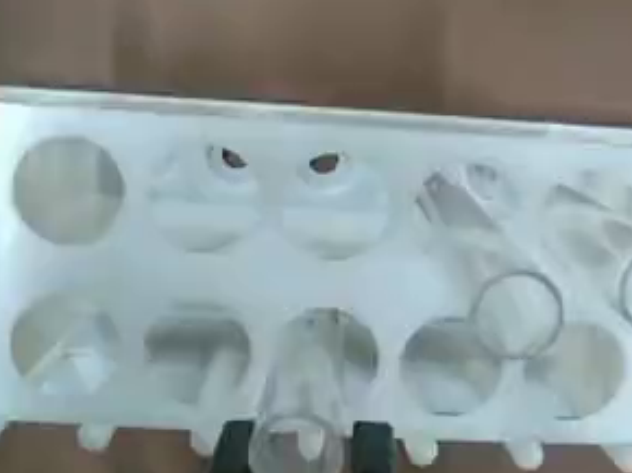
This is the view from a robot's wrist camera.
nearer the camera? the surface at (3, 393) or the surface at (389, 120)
surface at (3, 393)
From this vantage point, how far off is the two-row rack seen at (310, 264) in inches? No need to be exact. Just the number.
7
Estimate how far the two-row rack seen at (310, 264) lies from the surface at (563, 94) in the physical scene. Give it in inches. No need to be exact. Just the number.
5
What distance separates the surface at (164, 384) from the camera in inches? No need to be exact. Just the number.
7
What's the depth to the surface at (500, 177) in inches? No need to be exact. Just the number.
7
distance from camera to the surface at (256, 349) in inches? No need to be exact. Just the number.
7
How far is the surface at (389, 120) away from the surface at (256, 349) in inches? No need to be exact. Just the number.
4
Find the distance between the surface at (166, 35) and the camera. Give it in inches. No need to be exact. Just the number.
10
